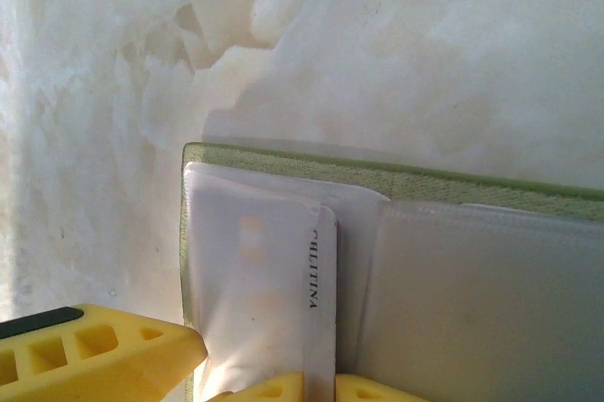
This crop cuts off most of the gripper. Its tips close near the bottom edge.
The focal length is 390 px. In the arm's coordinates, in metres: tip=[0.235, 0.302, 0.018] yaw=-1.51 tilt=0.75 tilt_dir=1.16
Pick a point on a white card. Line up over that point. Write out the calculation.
White card: at (322, 319)
Where the gripper would land: (323, 391)
Offset right in the picture ≈ -0.001 m
Offset up in the picture ≈ 0.018 m
Picture right, in the arm's axes = (cos(yaw), sin(yaw)) = (cos(-1.51), sin(-1.51)) = (0.061, -0.998)
Picture up, in the arm's axes = (-sin(yaw), cos(yaw)) = (0.998, 0.061)
Move = offset right × picture right + offset up × picture up = -0.001 × (0.061, -0.998) + 0.018 × (0.998, 0.061) = (0.018, 0.002) m
Target = tip + move = (0.235, 0.302) + (0.018, 0.002) = (0.253, 0.304) m
Length of the move = √(0.018² + 0.002²) = 0.018 m
Lined up already (within 0.02 m)? 0.018 < 0.02, so yes
